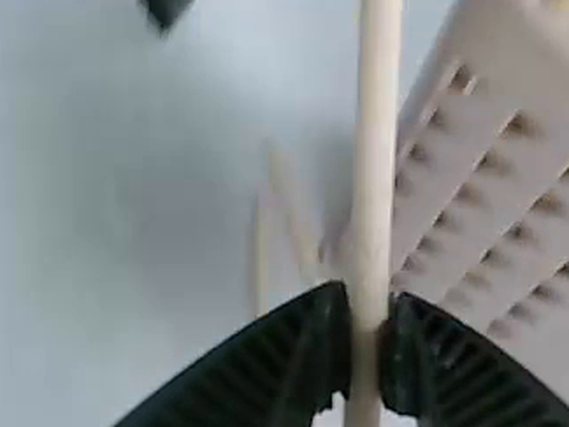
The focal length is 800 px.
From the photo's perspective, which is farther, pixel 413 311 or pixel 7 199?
pixel 7 199

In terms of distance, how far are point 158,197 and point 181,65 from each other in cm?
5.5

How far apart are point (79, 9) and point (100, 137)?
0.055 m

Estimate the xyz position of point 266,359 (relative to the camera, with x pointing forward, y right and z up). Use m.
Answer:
(0.114, -0.002, -0.020)

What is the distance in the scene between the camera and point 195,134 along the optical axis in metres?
0.298

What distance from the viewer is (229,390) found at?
0.107m

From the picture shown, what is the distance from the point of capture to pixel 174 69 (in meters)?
0.307

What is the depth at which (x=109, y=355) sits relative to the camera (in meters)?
0.265

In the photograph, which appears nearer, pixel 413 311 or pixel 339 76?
pixel 413 311

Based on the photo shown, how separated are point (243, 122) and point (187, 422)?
21.1cm

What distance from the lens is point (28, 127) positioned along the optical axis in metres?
0.289

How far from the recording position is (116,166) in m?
0.289

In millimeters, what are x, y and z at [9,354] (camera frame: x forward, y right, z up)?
(261, -84, -43)

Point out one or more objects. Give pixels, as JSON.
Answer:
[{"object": "single chopstick", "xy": [387, 21]}]

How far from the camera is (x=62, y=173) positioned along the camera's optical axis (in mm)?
285

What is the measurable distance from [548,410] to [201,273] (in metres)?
0.190

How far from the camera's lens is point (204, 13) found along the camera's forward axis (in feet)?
1.045
